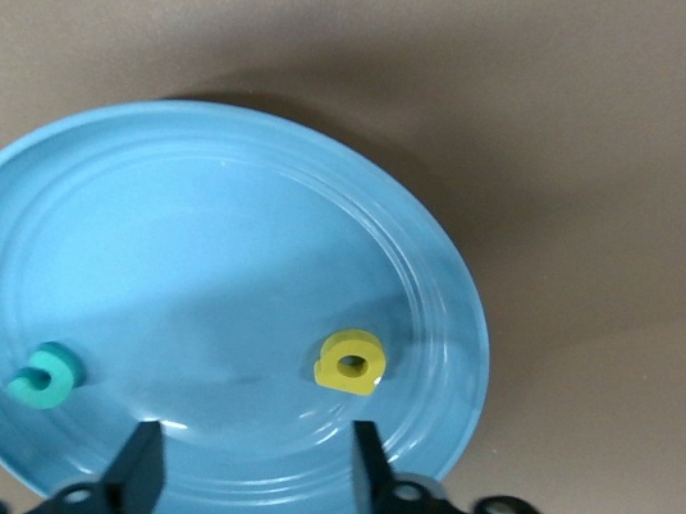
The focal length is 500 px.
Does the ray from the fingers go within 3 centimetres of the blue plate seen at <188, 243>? no
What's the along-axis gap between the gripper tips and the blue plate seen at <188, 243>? 1.7 centimetres or so.
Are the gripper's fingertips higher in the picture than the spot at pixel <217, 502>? Yes.
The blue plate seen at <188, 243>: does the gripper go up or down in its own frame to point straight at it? It's up.
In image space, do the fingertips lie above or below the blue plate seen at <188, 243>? The fingertips appear below the blue plate seen at <188, 243> in the photo.
